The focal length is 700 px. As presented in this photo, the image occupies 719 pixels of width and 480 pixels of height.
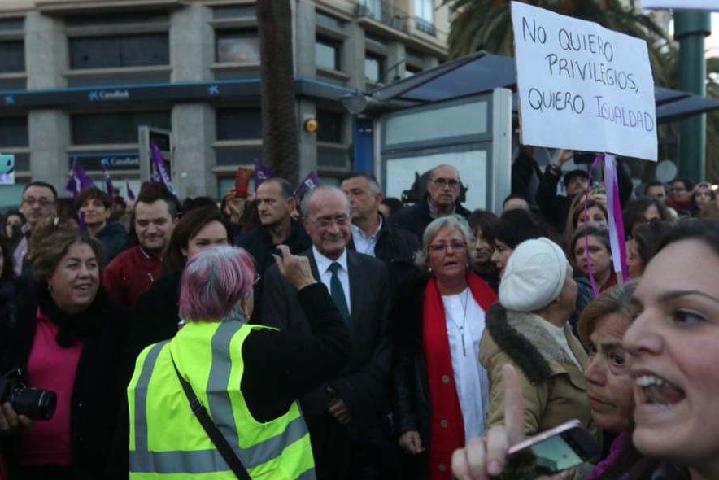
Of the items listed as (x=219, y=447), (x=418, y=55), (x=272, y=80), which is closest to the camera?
(x=219, y=447)

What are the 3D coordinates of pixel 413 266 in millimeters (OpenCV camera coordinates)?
(304, 149, 3933)

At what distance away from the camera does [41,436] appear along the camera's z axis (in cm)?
303

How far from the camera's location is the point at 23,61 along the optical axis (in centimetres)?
2895

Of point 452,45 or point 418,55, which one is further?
point 418,55

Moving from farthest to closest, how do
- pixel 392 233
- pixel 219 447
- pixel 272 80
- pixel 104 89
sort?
pixel 104 89
pixel 272 80
pixel 392 233
pixel 219 447

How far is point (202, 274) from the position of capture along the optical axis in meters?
2.40

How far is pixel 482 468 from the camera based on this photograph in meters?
1.11

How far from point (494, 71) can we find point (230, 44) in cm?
2018

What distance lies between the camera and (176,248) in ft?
11.3

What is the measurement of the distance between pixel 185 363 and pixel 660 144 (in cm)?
1478

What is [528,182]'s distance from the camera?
6.49 metres

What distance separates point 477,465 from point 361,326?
7.68ft

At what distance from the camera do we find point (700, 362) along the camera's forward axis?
1.04 meters

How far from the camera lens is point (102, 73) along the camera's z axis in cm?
2813

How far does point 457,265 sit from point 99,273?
5.58 ft

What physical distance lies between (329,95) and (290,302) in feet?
81.9

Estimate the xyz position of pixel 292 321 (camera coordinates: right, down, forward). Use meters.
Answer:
(-0.32, 0.39, 3.30)

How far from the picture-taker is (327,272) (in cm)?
357

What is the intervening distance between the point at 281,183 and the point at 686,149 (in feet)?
25.0

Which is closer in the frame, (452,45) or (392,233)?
(392,233)

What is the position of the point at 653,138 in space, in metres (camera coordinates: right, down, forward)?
(1.45, -0.50, 3.44)

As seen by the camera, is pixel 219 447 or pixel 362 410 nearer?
pixel 219 447
